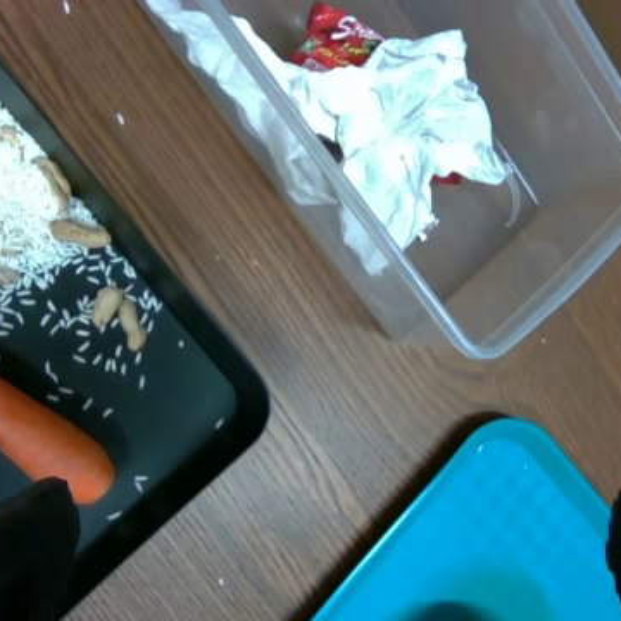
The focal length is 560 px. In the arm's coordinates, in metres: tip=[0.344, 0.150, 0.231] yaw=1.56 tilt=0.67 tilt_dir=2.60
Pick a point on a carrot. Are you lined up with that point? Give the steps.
Carrot: at (42, 442)
Where the gripper would land if lowered vertically: (185, 415)
Offset right in the image ≈ -0.068 m
Offset up in the image ≈ -0.011 m
Image right, in the arm's axes = (cos(yaw), sin(yaw)) = (cos(1.56), sin(1.56)) = (0.011, 1.000)
Image up, in the arm's axes = (-sin(yaw), cos(yaw)) = (-1.000, 0.011)
Move = offset right × image right + offset up × image up = -0.068 × (0.011, 1.000) + (-0.011) × (-1.000, 0.011) = (0.010, -0.068) m
Goal = tip + move = (0.344, 0.150) + (0.010, -0.068) = (0.354, 0.082) m
Distance to move = √(0.010² + (-0.068)²) = 0.069 m
Lined up (within 0.02 m)? 0.069 ≥ 0.02, so no
